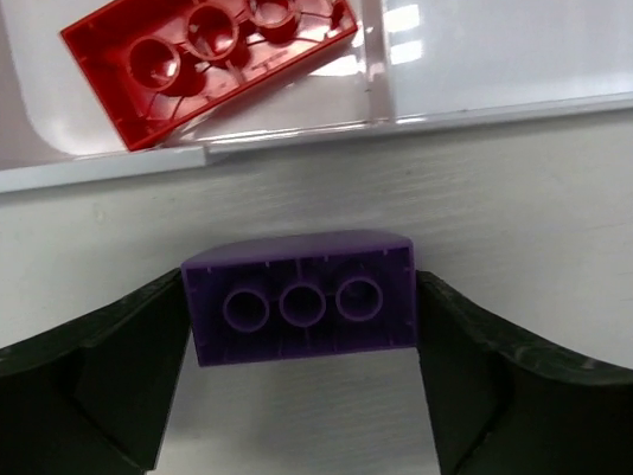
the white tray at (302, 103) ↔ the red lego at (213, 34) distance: 31 millimeters
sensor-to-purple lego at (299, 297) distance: 128 millimeters
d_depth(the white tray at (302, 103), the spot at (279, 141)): 29 millimeters
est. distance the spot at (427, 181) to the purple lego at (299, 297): 54 millimeters
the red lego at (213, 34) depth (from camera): 116 millimeters
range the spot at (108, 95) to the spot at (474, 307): 103 millimeters
